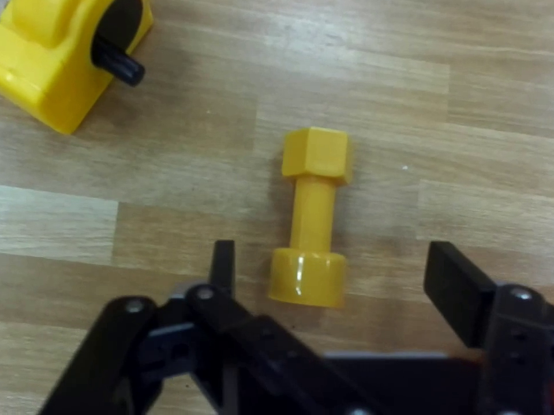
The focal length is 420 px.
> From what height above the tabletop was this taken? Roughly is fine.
0.18 meters.
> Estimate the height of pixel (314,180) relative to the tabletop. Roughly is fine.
0.02 meters.
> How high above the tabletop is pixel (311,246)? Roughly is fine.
0.02 meters.
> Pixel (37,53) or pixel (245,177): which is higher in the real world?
Pixel (37,53).
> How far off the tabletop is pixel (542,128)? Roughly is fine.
0.00 meters.
